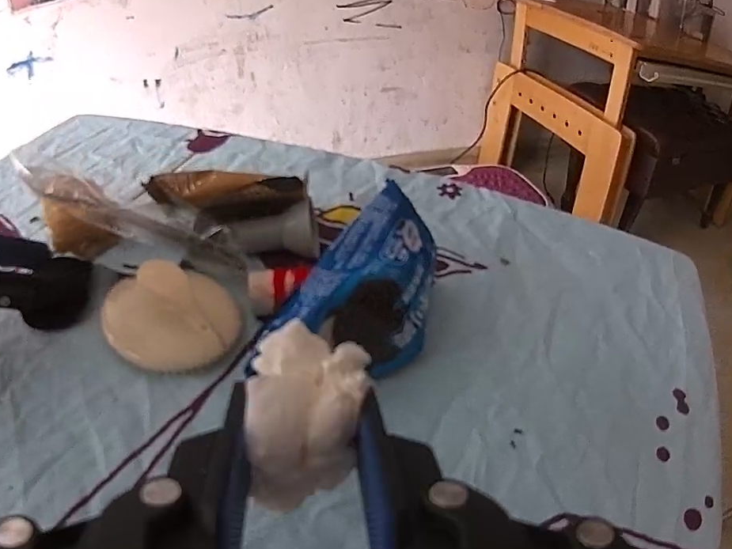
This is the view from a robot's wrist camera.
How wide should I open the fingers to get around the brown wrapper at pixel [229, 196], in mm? roughly 26 mm
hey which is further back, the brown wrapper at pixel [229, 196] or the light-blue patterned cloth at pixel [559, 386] It's the brown wrapper.
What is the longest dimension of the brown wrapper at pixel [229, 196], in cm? I'd put the brown wrapper at pixel [229, 196] at 8.2 cm.
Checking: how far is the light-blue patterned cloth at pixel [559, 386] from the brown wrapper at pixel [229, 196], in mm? It comes to 184 mm.
